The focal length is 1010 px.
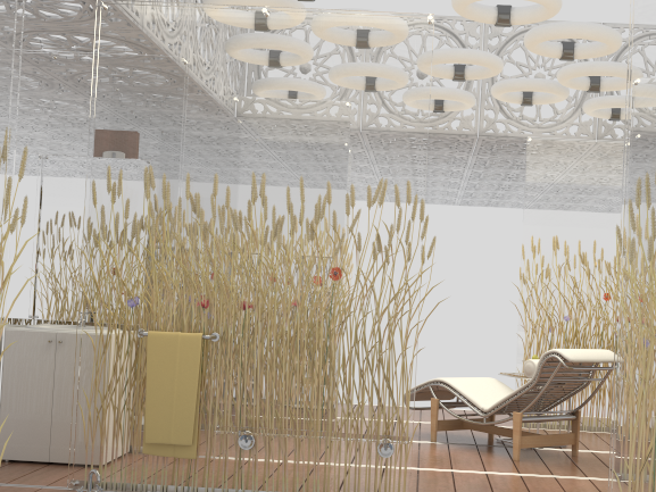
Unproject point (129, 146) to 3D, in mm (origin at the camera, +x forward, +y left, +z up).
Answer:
(5445, 1049, 528)

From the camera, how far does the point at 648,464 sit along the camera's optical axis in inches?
153

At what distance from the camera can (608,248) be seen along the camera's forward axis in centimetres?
884

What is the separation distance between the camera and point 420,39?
17.5 ft

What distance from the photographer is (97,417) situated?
17.7 feet

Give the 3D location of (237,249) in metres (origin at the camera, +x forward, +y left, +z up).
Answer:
(5.36, 0.48, -0.02)

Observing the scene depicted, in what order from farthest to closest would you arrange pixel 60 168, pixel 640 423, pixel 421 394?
1. pixel 421 394
2. pixel 60 168
3. pixel 640 423

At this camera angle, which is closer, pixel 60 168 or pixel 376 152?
pixel 376 152

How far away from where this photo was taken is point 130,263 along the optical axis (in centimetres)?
541

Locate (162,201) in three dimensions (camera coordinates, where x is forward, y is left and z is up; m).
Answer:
(5.41, 0.87, 0.23)

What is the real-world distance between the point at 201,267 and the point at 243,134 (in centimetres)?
74

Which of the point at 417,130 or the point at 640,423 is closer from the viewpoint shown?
the point at 640,423

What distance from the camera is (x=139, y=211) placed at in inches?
213

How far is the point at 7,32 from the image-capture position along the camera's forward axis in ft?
13.9

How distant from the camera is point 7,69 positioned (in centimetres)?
422

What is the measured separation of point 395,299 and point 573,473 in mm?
2188

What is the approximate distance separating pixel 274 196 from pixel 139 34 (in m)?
1.13

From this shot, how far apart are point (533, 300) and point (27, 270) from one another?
4.37 m

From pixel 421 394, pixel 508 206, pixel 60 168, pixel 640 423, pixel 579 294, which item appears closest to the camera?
pixel 640 423

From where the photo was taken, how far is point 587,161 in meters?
8.91

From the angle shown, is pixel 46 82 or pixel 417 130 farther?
pixel 46 82

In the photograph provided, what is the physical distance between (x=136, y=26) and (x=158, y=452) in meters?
2.25

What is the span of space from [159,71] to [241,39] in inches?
18.4
